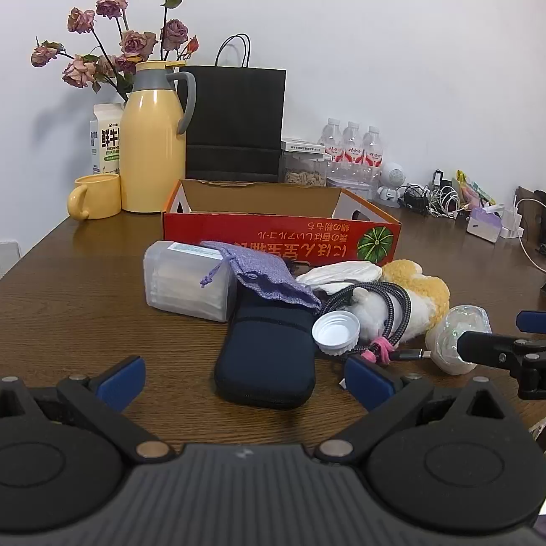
[request] To photograph it on a seamless paper sweep, which of the navy pouch or the yellow thermos jug would need the shorter sheet?
1: the yellow thermos jug
2: the navy pouch
[reply] 2
[request] If I stand where the camera is, which way do I move my hand to go from the navy pouch to the yellow mug, left or right?
1: right
2: left
[reply] 2
[request] To photograph it on a seamless paper sweep, which of the yellow thermos jug or the navy pouch would need the shorter sheet?
1: the yellow thermos jug
2: the navy pouch
[reply] 2
[request] Interpolating halfway from the yellow thermos jug toward the navy pouch, is the new point to the left or right of where you started?
1: right
2: left
[reply] 1
[request] Does the yellow thermos jug fall inside the right half of the frame?
1: yes
2: no
[reply] 2
[request] If the camera fired its flash, would the navy pouch catch less of that light than the yellow thermos jug?
1: yes
2: no
[reply] 2
